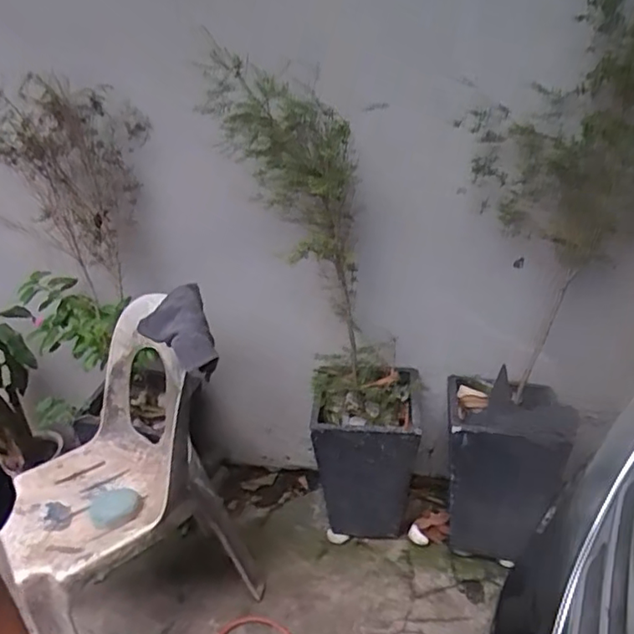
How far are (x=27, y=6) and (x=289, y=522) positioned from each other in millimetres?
1532

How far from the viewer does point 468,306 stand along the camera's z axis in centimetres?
172.6

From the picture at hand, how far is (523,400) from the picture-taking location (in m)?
1.557

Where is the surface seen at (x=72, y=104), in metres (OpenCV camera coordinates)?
(-0.673, -0.586, 1.655)

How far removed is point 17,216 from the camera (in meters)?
1.692

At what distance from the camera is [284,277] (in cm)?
163.7

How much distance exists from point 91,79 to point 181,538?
1338mm

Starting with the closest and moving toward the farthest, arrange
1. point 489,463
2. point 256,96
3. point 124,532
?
1. point 124,532
2. point 256,96
3. point 489,463

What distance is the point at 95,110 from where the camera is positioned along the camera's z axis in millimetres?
1701

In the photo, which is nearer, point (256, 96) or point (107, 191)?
point (256, 96)

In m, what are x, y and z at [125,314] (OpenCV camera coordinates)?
(-0.527, -0.008, 1.650)

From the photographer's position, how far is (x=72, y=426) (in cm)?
176.2

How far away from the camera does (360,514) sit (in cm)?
197.7

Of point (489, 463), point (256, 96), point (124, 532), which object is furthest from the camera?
point (489, 463)

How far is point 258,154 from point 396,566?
118.7 centimetres

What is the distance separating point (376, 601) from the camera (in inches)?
63.39

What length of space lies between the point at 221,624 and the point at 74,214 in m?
1.187

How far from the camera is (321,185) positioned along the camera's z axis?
142.3 centimetres

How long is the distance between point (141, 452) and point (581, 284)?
1.241m

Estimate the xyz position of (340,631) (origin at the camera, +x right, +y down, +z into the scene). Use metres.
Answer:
(0.062, 0.823, 1.577)

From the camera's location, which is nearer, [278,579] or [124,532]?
[124,532]

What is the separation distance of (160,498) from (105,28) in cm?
108.6

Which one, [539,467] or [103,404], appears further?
[103,404]
